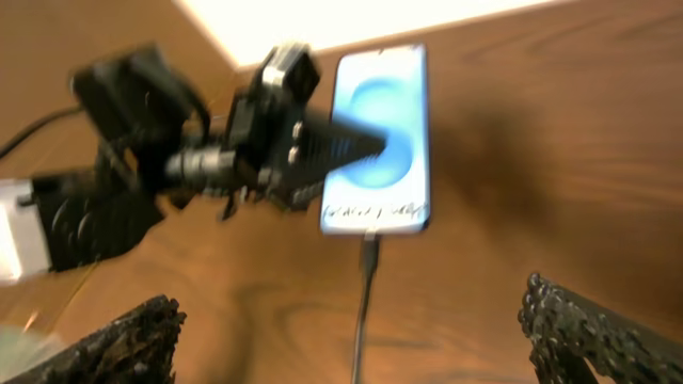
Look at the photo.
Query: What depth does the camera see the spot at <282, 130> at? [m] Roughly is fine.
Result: 0.25
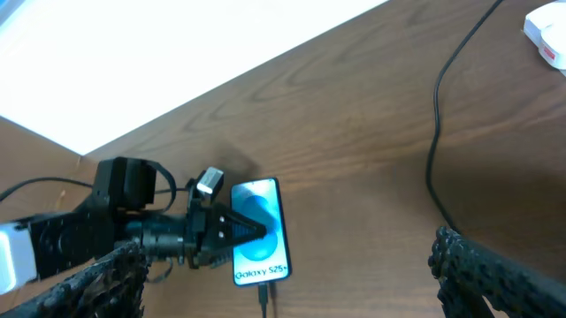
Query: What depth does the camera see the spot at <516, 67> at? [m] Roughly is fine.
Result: 0.36
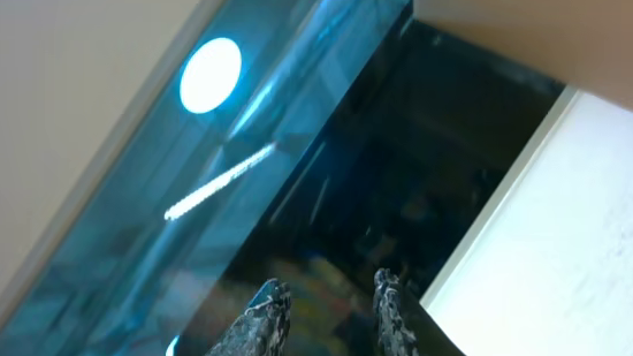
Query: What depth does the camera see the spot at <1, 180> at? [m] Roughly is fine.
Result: 1.06
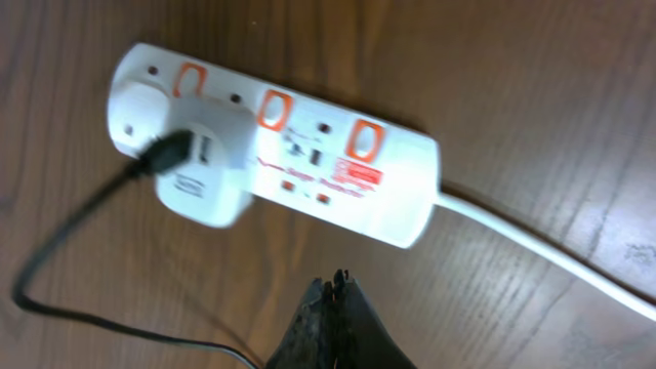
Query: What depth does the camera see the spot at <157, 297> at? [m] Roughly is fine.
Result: 0.28
